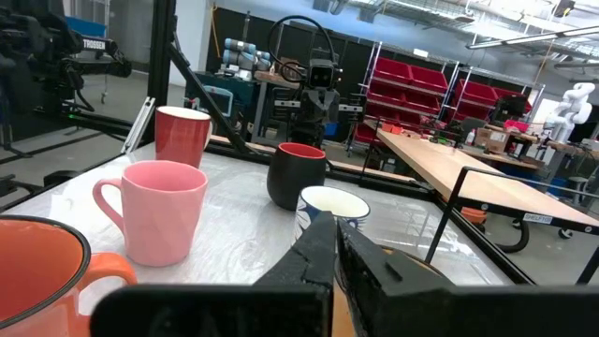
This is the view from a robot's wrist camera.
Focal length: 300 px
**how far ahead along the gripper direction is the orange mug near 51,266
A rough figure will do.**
It's 0.08 m.

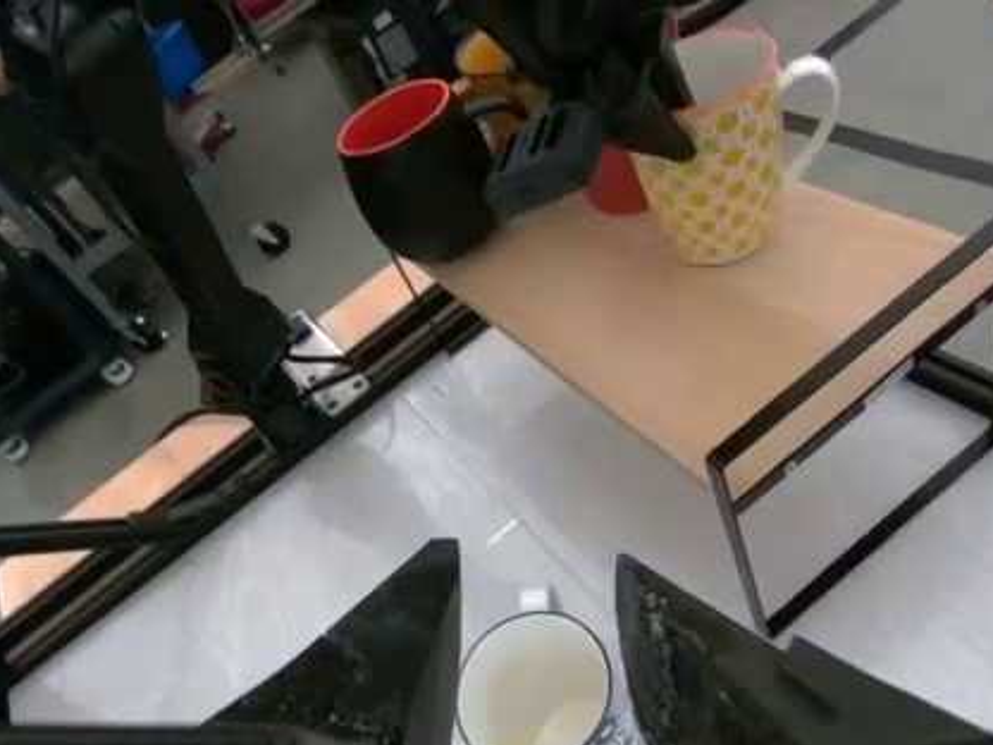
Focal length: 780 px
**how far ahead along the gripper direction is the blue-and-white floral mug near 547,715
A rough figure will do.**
It's 0.21 m.

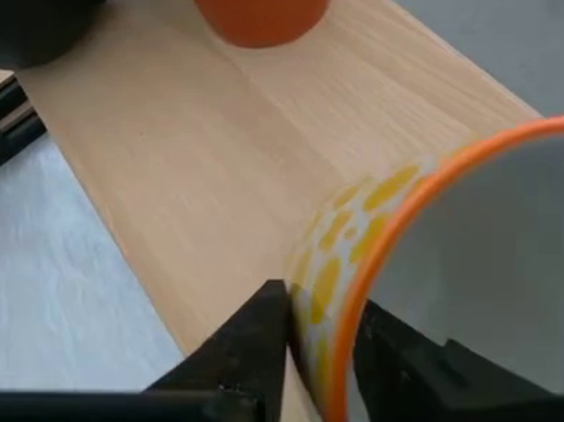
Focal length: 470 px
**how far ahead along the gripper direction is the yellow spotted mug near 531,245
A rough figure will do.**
It's 0.02 m.

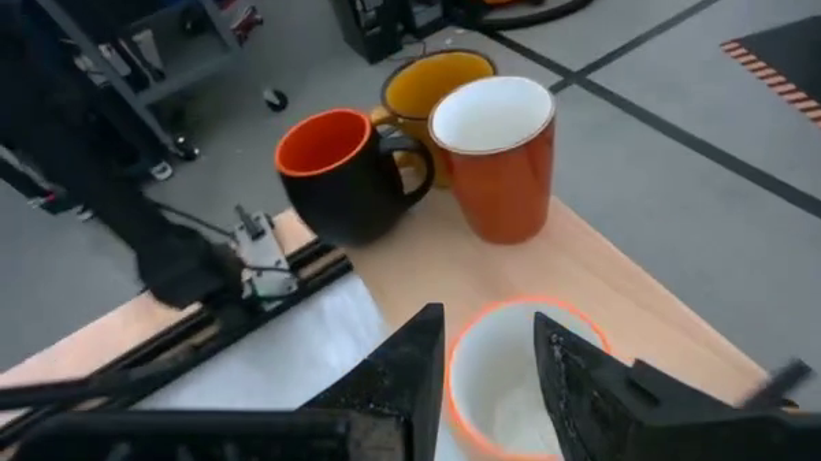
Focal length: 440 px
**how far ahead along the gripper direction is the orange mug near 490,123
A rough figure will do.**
It's 0.24 m.

